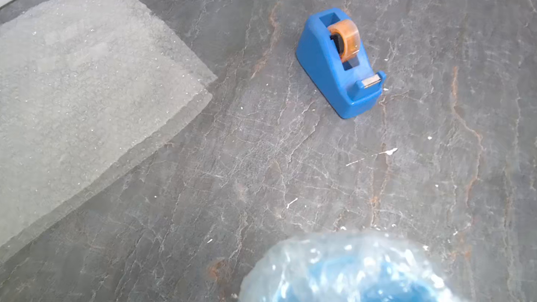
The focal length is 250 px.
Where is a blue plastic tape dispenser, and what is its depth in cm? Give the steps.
Position in the image: (332, 56)
Endpoints: (310, 16), (368, 109)
Apparent size = sqrt((368 - 310)^2 + (109 - 16)^2) = 110 px
Physical size ≈ 12.4 cm
Depth = focal length * physical size / apparent size = 250 * 12.4 / 110 = 28.2 cm
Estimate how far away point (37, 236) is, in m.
0.236
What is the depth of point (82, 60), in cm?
31.1
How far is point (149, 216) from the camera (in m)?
0.250
